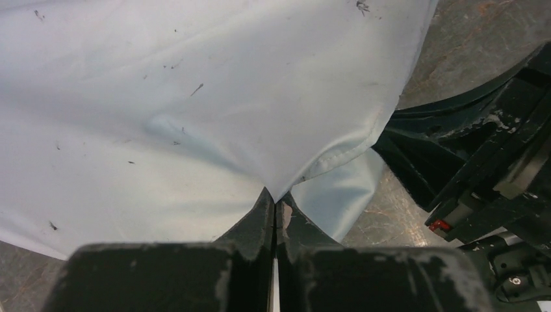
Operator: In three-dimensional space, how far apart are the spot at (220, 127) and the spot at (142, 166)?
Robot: 83 millimeters
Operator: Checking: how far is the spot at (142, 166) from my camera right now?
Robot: 241 millimeters
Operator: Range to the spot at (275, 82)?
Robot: 202 millimeters
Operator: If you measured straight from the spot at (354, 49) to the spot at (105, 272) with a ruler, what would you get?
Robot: 197 millimeters
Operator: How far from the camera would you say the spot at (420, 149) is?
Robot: 170 millimeters
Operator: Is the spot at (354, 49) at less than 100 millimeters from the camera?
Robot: No
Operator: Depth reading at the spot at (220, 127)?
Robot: 215 millimeters
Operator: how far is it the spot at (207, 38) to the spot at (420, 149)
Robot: 170 millimeters
